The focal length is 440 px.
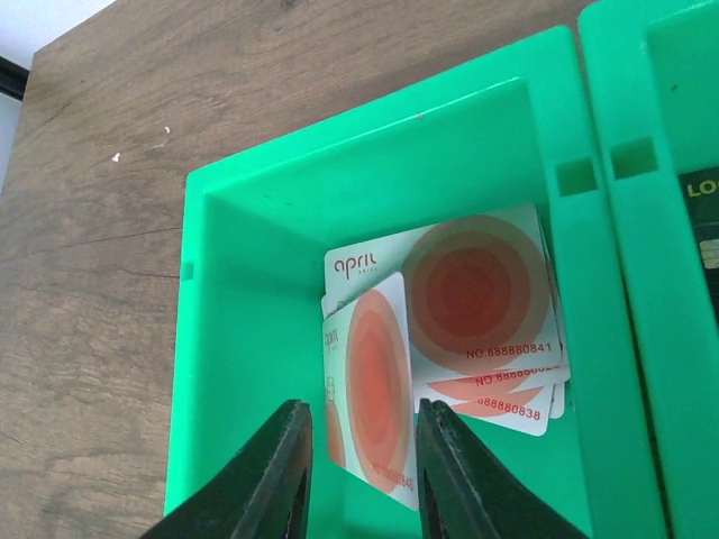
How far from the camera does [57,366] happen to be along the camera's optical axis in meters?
0.32

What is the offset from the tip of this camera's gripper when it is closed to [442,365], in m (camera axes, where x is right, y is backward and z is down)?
(0.028, -0.056, -0.001)

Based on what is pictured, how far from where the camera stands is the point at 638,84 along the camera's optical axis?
0.08 meters

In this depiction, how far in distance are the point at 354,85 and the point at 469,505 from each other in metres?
0.21

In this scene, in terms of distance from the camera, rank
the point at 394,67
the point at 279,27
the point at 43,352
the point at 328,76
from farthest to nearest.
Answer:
1. the point at 43,352
2. the point at 279,27
3. the point at 328,76
4. the point at 394,67

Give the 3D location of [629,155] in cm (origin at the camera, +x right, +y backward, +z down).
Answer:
(4.9, -7.8, -2.1)

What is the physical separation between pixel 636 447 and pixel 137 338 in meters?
0.28

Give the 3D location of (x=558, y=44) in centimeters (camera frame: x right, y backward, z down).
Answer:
(4.2, -9.0, -4.7)

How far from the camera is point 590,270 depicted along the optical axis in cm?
7.9

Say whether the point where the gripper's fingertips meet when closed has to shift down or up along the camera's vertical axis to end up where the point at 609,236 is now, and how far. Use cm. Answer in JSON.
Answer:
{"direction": "up", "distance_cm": 4.0}

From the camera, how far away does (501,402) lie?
14.1cm

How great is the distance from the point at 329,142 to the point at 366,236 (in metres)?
0.07

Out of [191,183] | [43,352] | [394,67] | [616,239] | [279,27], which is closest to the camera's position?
[616,239]

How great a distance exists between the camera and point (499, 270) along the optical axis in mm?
146

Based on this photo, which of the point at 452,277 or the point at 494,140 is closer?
the point at 494,140

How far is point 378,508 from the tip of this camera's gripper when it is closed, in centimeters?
9.5

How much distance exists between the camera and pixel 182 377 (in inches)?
5.10

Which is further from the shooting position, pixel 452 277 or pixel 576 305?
pixel 452 277

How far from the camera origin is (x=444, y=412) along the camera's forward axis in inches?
3.34

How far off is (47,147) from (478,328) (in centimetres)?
44.6

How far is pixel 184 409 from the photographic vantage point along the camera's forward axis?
0.415 ft

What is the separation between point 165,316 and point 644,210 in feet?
0.84

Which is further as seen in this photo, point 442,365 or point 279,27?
point 279,27

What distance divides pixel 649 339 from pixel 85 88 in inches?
18.54

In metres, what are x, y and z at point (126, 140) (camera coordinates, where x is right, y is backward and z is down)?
(-0.178, -0.336, -0.099)

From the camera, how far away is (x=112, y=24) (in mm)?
391

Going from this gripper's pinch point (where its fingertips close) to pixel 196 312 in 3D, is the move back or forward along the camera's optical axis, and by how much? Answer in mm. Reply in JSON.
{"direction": "forward", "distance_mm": 38}
